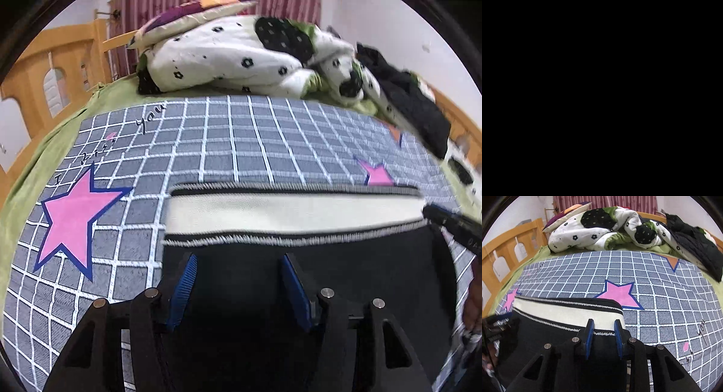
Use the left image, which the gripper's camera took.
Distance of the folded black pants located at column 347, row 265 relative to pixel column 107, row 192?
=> ~0.267 m
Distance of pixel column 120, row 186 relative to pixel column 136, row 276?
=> ~0.124 m
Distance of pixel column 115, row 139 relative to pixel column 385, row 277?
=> ~0.425 m
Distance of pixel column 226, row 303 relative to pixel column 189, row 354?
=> ~0.043 m
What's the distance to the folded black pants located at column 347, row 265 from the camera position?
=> ~0.117 m
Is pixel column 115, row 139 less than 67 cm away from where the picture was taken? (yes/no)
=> yes
